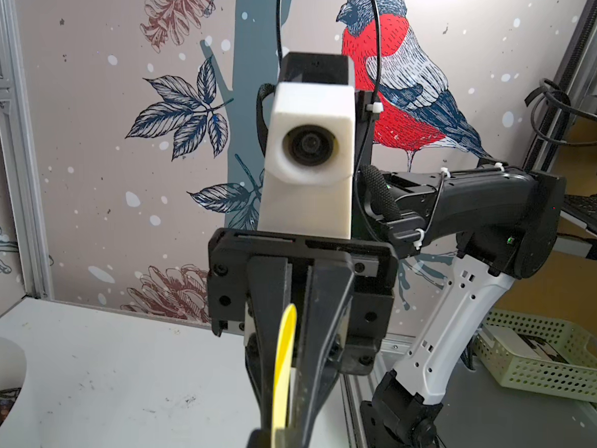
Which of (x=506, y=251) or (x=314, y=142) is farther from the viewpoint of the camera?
(x=506, y=251)

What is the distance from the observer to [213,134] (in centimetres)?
69.1

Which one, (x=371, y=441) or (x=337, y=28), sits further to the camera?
(x=337, y=28)

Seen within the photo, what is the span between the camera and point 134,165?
2.322 ft

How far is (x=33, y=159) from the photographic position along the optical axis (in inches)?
27.38

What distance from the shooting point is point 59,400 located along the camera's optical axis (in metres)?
0.526

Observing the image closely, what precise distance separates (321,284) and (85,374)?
620 millimetres

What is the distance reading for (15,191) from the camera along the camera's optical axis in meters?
0.697

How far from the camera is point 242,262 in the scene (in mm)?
177

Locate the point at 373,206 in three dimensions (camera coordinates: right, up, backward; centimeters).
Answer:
(5.9, 1.2, -28.1)

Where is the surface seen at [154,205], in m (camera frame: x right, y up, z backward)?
(-0.316, 0.038, -0.738)

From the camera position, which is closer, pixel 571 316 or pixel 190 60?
pixel 190 60

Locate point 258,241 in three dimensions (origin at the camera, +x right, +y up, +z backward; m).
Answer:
(-0.022, -0.009, -0.182)

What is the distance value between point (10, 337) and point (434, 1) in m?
0.969

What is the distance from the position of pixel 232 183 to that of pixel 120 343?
0.380 meters

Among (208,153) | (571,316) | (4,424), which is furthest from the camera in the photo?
(571,316)

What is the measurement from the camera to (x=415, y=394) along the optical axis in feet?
1.585

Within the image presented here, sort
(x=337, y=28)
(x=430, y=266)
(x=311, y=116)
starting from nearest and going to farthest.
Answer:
1. (x=311, y=116)
2. (x=337, y=28)
3. (x=430, y=266)

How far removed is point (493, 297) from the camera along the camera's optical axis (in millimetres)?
457

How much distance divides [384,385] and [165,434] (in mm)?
349

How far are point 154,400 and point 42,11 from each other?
0.676m

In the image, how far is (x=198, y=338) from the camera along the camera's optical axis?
719 millimetres

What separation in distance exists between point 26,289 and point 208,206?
1.588 ft
